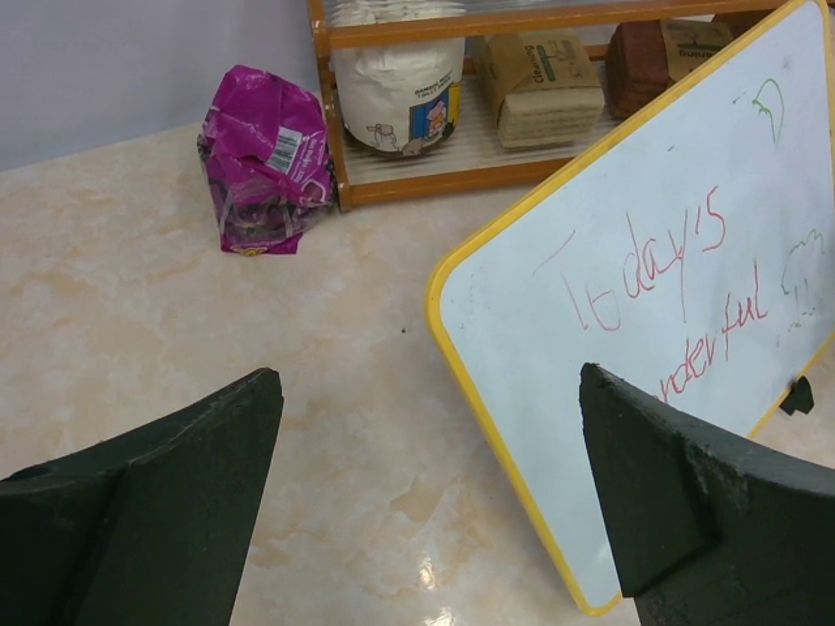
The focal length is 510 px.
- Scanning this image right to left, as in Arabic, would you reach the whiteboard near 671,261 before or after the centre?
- before
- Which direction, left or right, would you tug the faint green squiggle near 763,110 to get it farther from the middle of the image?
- right
